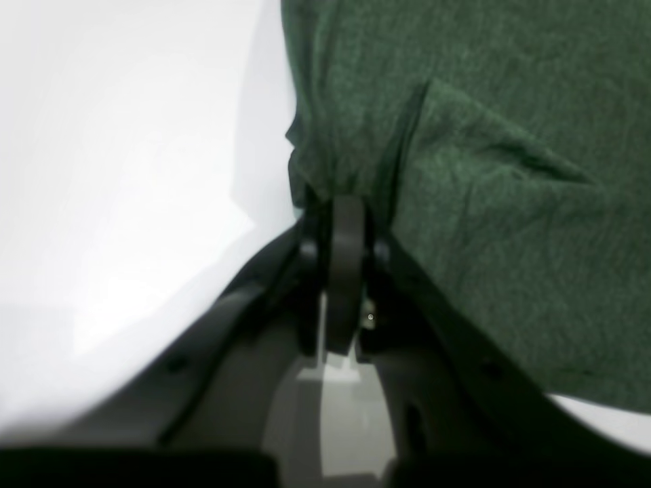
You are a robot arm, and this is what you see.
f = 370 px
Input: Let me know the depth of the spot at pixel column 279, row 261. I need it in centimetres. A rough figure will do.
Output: Around 9cm.
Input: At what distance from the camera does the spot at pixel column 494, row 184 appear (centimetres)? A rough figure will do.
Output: Around 13cm.
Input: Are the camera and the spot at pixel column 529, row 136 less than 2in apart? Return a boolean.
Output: False
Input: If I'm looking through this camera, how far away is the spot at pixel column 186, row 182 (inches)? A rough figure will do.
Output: Around 5in.
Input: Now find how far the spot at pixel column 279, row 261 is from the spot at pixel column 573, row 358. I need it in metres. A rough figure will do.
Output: Around 0.12m.
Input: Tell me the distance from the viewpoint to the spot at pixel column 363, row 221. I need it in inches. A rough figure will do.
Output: Around 4in.
